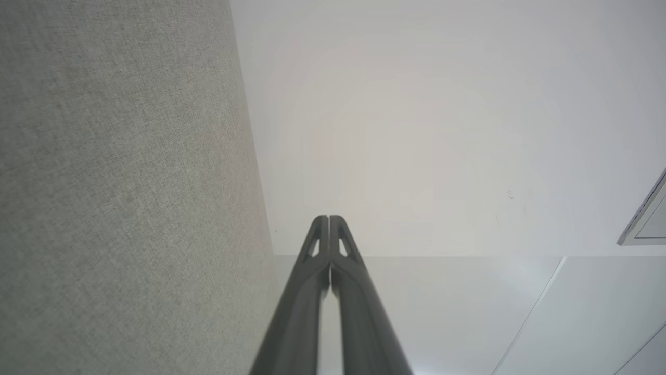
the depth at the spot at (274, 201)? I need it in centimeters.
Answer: ~71.4 centimeters.
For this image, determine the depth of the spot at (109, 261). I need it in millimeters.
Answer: ~154 millimeters.
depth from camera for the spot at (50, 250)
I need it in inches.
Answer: ~4.8 inches.
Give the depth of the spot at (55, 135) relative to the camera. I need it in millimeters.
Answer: ~124 millimeters.
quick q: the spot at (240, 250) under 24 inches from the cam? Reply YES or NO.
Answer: YES.
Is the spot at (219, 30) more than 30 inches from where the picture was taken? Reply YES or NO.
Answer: NO.
